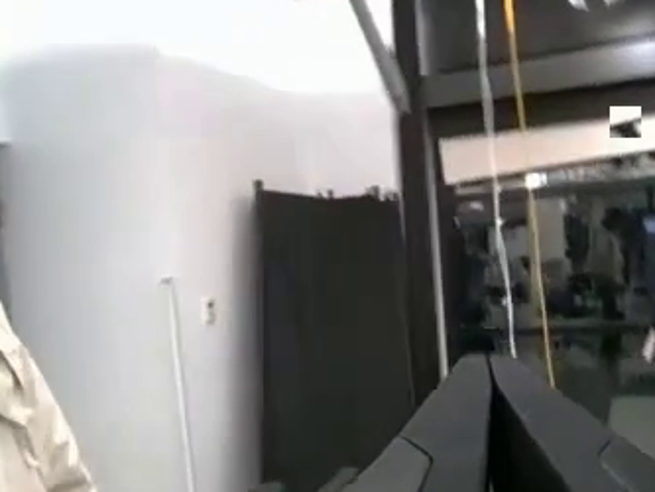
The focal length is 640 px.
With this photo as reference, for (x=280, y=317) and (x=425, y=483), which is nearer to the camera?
(x=425, y=483)

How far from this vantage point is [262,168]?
3.800 meters

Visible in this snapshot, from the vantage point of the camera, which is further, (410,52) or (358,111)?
(358,111)

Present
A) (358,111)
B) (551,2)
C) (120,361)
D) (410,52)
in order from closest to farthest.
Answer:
(410,52) → (120,361) → (551,2) → (358,111)

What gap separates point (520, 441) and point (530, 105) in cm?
420.4

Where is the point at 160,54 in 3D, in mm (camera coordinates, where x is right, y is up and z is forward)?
(-802, 944, 3375)

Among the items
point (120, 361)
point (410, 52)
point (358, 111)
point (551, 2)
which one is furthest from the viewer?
point (358, 111)

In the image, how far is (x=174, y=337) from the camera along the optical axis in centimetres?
325.3

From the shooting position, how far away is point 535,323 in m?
3.915

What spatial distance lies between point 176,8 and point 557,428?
3.715 meters

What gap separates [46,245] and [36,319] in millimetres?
399

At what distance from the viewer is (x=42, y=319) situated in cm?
362.6

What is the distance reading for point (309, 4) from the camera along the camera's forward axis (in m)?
4.230

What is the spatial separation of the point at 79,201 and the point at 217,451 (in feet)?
4.794

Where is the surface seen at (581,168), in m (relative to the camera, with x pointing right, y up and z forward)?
(1.590, 0.489, 3.822)

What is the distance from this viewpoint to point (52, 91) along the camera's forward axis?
11.918 feet

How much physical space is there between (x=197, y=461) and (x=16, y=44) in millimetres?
2412

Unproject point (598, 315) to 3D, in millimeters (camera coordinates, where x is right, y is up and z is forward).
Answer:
(1688, -433, 3748)

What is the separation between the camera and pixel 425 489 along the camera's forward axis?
61 mm

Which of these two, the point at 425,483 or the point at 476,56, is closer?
the point at 425,483

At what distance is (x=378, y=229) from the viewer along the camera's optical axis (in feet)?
12.427

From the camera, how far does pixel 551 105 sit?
3.906 meters

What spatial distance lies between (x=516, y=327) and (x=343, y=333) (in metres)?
1.196
